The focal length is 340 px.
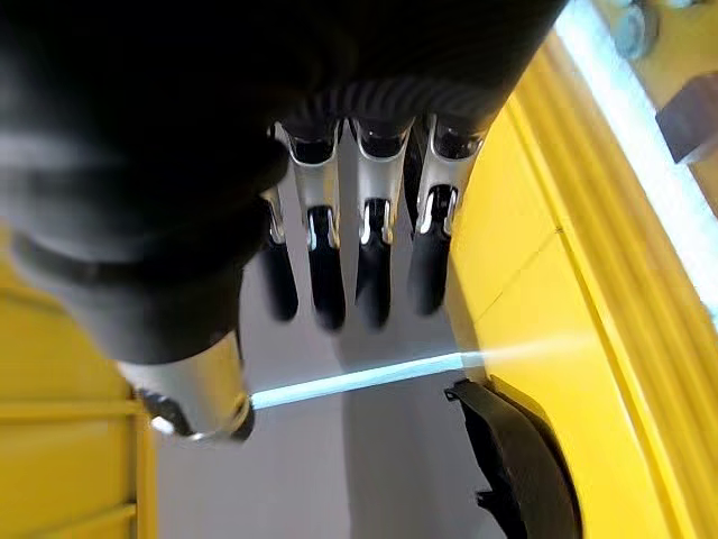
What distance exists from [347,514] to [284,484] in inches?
7.09

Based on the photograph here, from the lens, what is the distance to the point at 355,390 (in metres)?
0.94

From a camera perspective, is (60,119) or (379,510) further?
(379,510)

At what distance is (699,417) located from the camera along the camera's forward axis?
213 mm

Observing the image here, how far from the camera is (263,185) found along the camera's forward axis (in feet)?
0.21

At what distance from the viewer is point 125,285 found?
2.26 inches

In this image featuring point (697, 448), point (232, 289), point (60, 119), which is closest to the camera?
point (60, 119)

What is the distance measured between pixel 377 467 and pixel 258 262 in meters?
0.87

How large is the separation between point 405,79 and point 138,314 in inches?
2.69

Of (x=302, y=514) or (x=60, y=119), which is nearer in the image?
(x=60, y=119)

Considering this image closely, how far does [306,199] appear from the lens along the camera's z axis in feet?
0.44

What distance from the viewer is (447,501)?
0.82 metres

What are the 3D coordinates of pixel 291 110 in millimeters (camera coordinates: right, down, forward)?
(-11, -30, 61)

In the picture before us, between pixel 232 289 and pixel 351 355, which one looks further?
pixel 351 355

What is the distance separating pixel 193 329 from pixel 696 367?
306 millimetres

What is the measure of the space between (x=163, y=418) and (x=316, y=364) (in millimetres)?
914

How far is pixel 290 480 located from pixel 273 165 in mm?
1014

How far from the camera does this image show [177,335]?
6.8 centimetres

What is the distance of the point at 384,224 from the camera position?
5.56 inches

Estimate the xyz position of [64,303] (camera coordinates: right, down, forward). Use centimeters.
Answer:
(-5.1, 0.4, 6.0)

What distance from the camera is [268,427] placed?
95.4 centimetres

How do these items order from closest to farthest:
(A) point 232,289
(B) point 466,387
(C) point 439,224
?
(A) point 232,289
(C) point 439,224
(B) point 466,387

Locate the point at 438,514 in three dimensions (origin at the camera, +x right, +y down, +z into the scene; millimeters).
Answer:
(211, 563, 818)
